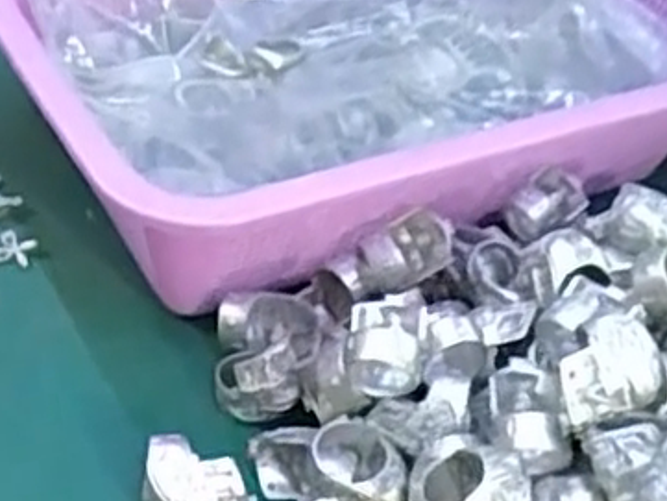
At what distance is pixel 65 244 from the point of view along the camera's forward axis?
0.44m

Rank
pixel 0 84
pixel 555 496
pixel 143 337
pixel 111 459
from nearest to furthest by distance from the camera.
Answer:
1. pixel 555 496
2. pixel 111 459
3. pixel 143 337
4. pixel 0 84

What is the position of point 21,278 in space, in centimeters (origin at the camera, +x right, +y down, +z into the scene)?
(-11.9, 1.1, 41.9)

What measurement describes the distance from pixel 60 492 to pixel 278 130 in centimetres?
17.0

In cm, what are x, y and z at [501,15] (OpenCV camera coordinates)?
(7.2, -10.2, 48.7)

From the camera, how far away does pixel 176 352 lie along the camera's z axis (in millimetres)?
412

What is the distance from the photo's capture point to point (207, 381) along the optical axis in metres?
0.40

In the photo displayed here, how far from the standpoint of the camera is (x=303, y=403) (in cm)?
38.1

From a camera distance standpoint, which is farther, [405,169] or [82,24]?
[82,24]

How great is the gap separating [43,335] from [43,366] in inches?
0.60

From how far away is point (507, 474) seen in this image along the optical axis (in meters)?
0.31

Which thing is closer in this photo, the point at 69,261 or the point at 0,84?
the point at 69,261

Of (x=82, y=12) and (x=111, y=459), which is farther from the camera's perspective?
(x=82, y=12)

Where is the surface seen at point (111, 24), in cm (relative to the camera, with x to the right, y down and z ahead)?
(-9.7, -9.9, 48.1)

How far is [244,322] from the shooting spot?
39.9 centimetres

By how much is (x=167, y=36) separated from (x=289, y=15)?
57 millimetres

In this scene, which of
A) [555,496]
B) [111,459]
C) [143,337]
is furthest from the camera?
[143,337]

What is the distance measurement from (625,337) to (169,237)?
5.38 inches

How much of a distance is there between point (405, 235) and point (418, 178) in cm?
3.9

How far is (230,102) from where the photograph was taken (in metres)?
0.46

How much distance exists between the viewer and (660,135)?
470 millimetres

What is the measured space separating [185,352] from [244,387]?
0.05m

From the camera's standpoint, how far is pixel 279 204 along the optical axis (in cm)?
34.9
